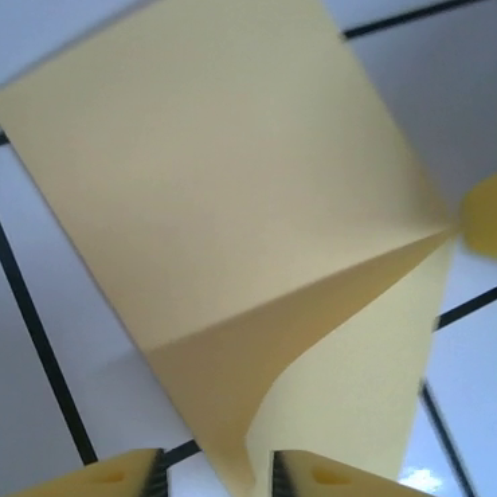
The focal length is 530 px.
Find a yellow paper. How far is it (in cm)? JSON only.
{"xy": [222, 163], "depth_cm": 16.2}
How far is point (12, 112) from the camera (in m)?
0.150
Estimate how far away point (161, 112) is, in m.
0.160
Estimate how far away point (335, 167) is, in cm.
17.1
